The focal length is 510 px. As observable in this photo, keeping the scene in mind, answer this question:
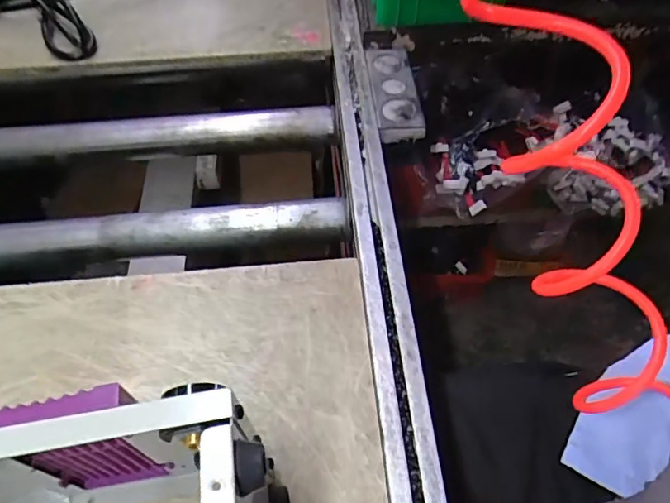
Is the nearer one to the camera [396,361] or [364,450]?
[364,450]

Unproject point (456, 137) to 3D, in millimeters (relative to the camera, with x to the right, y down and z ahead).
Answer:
(199, -186, 824)

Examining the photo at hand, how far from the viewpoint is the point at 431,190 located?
2.962 feet

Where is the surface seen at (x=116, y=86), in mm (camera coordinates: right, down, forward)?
(-315, -239, 742)

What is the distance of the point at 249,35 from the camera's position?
0.71 m

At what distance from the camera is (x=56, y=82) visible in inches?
28.00

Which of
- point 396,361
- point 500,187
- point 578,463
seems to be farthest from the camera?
point 500,187

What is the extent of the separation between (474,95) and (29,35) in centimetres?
71.6

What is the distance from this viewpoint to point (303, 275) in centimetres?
47.3

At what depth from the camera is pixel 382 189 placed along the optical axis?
1.728 feet

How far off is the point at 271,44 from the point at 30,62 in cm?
31.1

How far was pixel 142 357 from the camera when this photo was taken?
42.9cm

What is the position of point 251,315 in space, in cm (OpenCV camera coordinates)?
(-7.3, 5.6, 44.7)

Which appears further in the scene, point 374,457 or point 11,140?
point 11,140

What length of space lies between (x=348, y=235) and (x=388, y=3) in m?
0.34

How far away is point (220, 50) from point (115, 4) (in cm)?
19.4

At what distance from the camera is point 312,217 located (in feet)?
1.74

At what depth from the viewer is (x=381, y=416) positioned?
395 millimetres

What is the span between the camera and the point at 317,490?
1.205ft

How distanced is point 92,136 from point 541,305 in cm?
107.5

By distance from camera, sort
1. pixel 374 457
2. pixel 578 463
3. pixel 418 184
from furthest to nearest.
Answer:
pixel 418 184, pixel 578 463, pixel 374 457

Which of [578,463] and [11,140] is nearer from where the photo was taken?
[578,463]

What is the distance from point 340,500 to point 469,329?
937 millimetres
